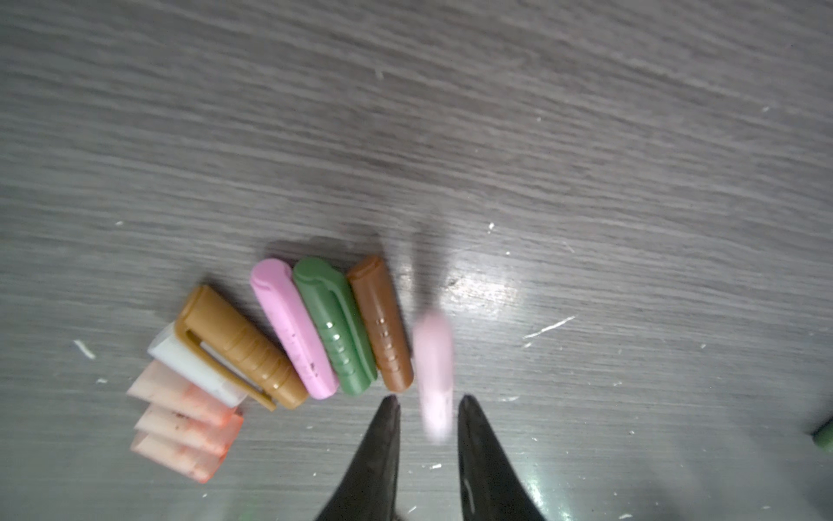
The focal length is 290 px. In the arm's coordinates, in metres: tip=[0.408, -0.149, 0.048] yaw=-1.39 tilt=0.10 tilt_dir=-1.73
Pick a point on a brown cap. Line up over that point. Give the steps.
Brown cap: at (380, 325)
Where the gripper would land: (417, 349)
Offset right in the image ≈ -0.014 m
Offset up in the image ≈ 0.020 m
Image right, in the arm's axes = (cos(yaw), sin(yaw)) = (cos(-1.39), sin(-1.39)) = (0.180, -0.984)
Image up, in the arm's axes = (-sin(yaw), cos(yaw)) = (0.984, 0.180)
Move = offset right × image right + offset up × image up = -0.014 × (0.180, -0.984) + 0.020 × (0.984, 0.180) = (0.017, 0.017) m
Target = tip + move = (0.408, -0.149) + (0.017, 0.017) = (0.425, -0.132) m
Distance to move = √(0.017² + 0.017²) = 0.024 m
Already lined up (within 0.02 m)? 0.024 ≥ 0.02, so no
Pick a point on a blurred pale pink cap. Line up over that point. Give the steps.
Blurred pale pink cap: at (434, 360)
Where the gripper would land: (417, 349)
Offset right in the image ≈ 0.006 m
Offset up in the image ≈ -0.004 m
Image right, in the arm's axes = (cos(yaw), sin(yaw)) = (cos(-1.39), sin(-1.39)) = (0.180, -0.984)
Image up, in the arm's axes = (-sin(yaw), cos(yaw)) = (0.984, 0.180)
Move = offset right × image right + offset up × image up = 0.006 × (0.180, -0.984) + (-0.004) × (0.984, 0.180) = (-0.003, -0.007) m
Target = tip + move = (0.408, -0.149) + (-0.003, -0.007) = (0.405, -0.156) m
Distance to move = √((-0.003)² + (-0.007)²) = 0.008 m
Already lined up (within 0.02 m)? 0.008 < 0.02, so yes
